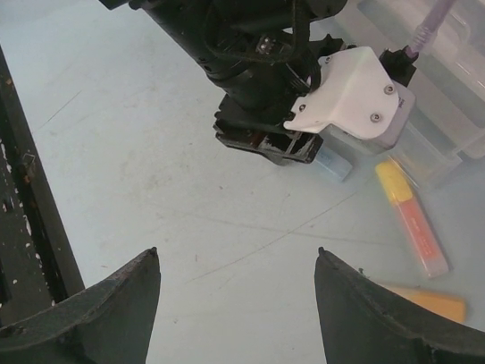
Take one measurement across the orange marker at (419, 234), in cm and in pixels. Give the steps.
True span ~ 11.7 cm
Opposite edges: (384, 161), (440, 275)
Span in pixels = sqrt((440 - 384)**2 + (275 - 161)**2) = 127 px
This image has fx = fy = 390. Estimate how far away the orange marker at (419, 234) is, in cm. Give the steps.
Distance = focal length * true span / span in pixels = 390 * 11.7 / 127 = 35.9 cm
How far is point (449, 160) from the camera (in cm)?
38.1
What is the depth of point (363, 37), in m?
0.427
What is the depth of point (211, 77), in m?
0.268
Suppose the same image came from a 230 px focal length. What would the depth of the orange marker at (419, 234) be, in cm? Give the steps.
Distance = focal length * true span / span in pixels = 230 * 11.7 / 127 = 21.2 cm
